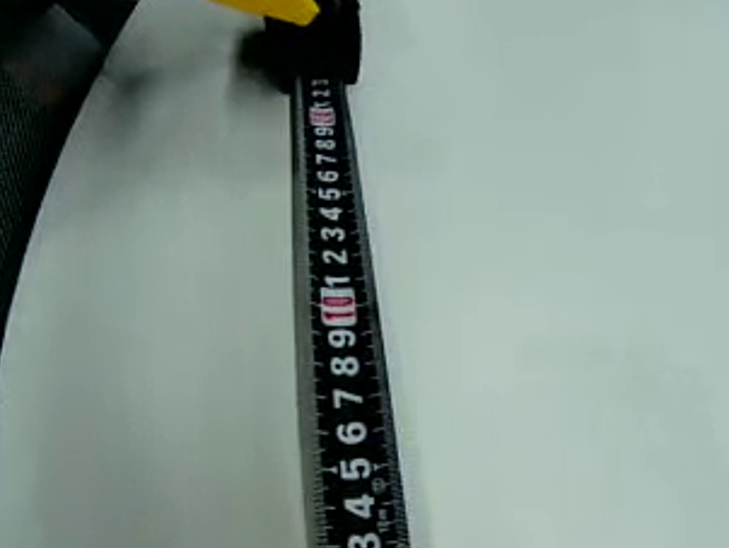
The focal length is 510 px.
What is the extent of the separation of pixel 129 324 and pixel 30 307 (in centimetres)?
5.7

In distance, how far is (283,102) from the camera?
0.787 ft

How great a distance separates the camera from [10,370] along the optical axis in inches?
6.56

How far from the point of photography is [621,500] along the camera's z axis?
12.3 cm

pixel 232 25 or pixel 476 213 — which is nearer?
pixel 476 213

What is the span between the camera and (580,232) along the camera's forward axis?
0.593 feet

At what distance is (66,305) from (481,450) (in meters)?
0.17

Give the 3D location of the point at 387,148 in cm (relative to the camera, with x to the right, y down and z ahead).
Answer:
(0.9, -5.4, 21.3)

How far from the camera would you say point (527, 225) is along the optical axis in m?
0.18

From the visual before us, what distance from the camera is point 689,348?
0.15m

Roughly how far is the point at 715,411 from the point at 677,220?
8.3 centimetres

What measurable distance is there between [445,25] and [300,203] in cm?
17.7

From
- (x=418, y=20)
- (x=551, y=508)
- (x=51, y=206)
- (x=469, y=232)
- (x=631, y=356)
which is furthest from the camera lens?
(x=418, y=20)

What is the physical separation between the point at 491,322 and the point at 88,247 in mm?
166

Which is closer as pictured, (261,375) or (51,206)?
(261,375)

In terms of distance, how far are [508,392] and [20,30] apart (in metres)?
0.36

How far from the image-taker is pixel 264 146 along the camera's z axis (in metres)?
0.22

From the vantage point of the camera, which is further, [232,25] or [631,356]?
[232,25]

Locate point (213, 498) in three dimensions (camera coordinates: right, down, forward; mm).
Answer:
(-45, 64, 133)

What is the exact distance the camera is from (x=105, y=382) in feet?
0.52

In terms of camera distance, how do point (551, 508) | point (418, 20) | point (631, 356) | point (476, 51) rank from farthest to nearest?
point (418, 20) > point (476, 51) > point (631, 356) > point (551, 508)

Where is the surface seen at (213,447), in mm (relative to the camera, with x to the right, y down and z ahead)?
(-46, 51, 143)

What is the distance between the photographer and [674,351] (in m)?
0.15
